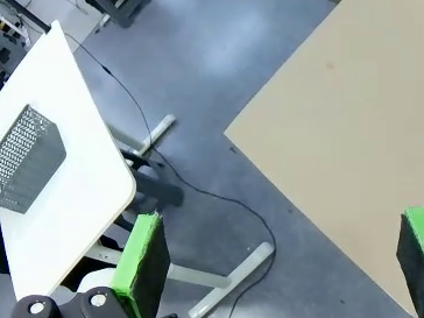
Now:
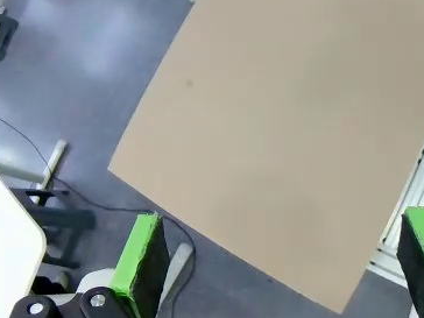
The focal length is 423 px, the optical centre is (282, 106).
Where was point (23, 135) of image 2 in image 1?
[132, 102]
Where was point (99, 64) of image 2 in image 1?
[225, 52]
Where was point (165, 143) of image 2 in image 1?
[292, 120]
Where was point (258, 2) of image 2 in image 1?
[413, 3]
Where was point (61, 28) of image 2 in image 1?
[193, 10]
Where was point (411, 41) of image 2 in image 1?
out of view
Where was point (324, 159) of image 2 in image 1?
out of view
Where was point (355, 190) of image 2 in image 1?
out of view
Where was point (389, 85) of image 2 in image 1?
out of view
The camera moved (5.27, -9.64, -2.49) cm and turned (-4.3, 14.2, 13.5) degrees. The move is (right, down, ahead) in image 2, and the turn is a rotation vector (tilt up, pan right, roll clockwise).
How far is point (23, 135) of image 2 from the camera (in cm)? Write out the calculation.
Same point in image 1: (132, 102)
Lens distortion: too large to triangulate
Depth ≈ 232.2 cm
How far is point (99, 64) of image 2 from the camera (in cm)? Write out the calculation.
Same point in image 1: (225, 52)
Lens distortion: too large to triangulate
Depth ≈ 225.1 cm
